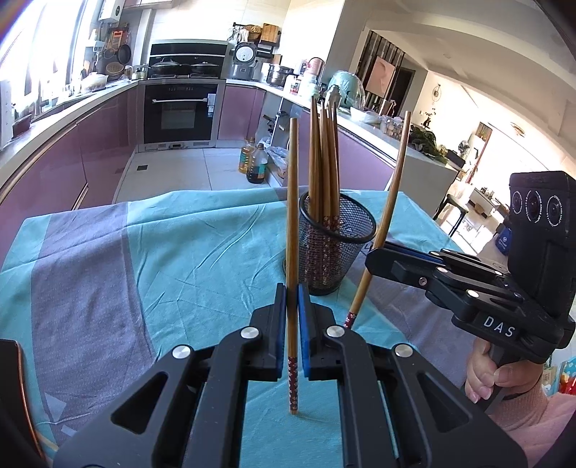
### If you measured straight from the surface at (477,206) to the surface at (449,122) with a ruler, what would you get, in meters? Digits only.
2.18

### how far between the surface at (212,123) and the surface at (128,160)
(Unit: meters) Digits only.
0.94

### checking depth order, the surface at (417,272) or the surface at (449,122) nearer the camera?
surface at (417,272)

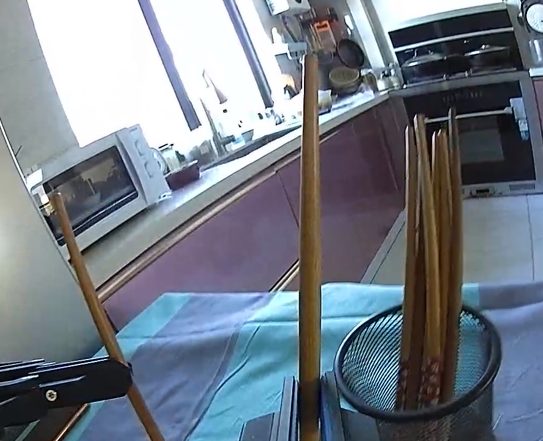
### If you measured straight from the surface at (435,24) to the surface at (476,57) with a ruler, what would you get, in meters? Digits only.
0.43

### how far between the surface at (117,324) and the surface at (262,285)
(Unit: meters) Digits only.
0.48

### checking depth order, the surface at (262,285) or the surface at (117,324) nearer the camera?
surface at (117,324)

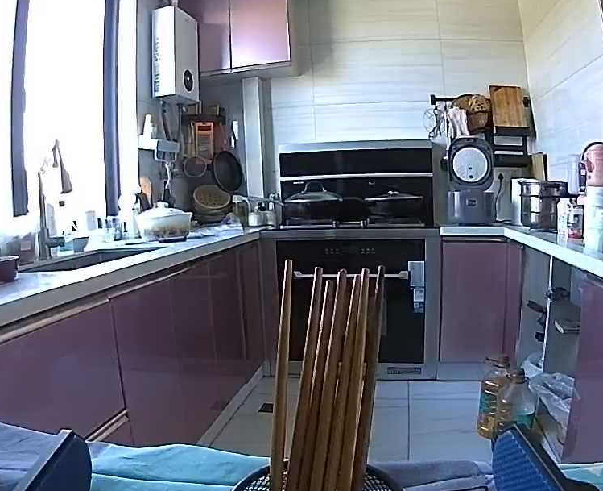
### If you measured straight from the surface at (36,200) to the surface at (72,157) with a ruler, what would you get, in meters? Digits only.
0.58

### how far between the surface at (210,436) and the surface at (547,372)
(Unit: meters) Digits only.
1.29

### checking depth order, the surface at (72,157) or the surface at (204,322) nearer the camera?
surface at (204,322)

